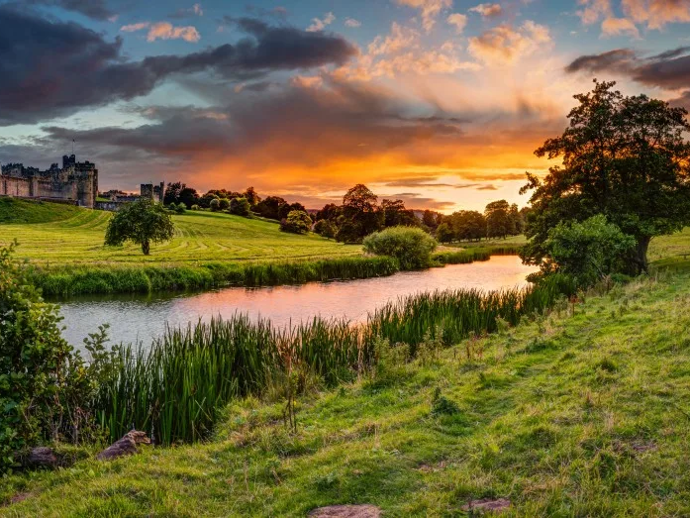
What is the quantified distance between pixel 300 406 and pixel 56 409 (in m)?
4.09

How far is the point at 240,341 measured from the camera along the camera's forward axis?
1378cm

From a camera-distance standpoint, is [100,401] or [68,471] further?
[100,401]

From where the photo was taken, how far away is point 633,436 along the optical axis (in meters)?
7.75

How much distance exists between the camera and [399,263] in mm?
54375

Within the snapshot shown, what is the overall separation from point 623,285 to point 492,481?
21.4 metres

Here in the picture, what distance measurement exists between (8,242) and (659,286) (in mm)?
48153

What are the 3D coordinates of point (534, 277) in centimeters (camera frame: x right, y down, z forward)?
(918, 94, 3121)

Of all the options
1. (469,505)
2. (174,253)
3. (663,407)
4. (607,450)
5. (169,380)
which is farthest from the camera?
(174,253)

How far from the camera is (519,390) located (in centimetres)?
1035

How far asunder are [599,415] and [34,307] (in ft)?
26.4

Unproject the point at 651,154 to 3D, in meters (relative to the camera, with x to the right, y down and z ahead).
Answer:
(14.89, -5.17, 31.89)

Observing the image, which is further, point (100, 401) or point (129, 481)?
point (100, 401)

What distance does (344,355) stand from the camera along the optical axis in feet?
46.9

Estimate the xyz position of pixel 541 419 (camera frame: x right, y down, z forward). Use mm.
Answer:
(2596, 2170, 8527)

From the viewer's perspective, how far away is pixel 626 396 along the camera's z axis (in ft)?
30.2

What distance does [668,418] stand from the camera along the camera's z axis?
322 inches

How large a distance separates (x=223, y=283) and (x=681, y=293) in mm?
25077

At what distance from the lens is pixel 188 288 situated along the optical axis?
34.5 meters

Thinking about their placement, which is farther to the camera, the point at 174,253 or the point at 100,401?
the point at 174,253

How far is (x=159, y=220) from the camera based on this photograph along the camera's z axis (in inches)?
1808

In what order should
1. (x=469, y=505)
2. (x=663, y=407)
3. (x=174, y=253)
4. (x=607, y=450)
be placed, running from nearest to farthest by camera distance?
(x=469, y=505) → (x=607, y=450) → (x=663, y=407) → (x=174, y=253)

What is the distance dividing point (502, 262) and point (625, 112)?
34.8 metres
